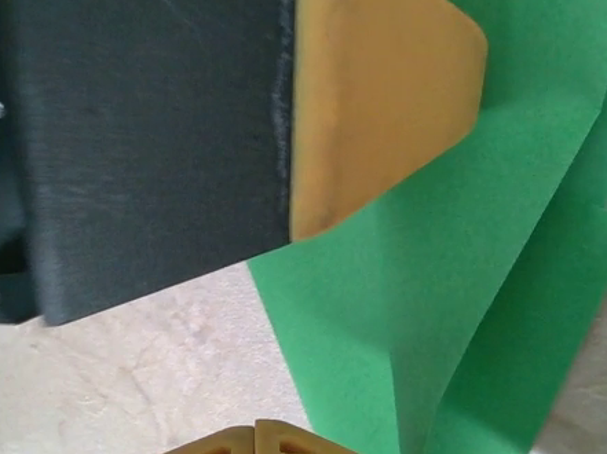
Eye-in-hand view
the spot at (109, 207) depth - 6.3 cm
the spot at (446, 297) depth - 10.4 cm
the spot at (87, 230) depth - 6.3 cm
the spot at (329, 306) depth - 12.2 cm
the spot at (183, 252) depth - 6.5 cm
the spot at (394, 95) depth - 6.8 cm
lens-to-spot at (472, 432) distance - 10.3 cm
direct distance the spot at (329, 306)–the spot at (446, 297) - 2.8 cm
